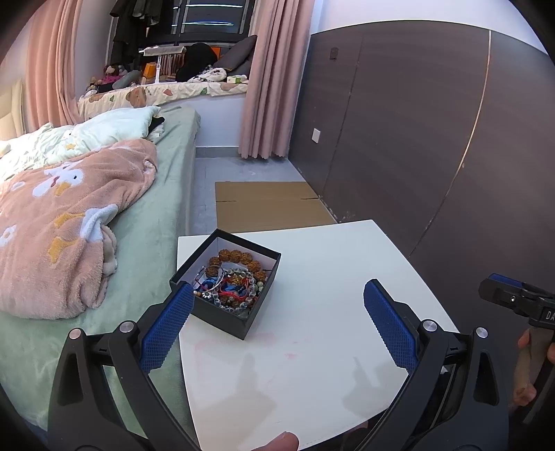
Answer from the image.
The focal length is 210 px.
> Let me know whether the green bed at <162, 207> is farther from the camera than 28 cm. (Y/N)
Y
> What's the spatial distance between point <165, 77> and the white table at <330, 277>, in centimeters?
236.3 cm
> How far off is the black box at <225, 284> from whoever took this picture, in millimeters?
281 mm
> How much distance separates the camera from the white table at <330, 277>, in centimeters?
35.1 cm
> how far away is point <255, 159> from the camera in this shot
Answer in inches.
71.7 in
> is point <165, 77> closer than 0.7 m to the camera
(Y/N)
N
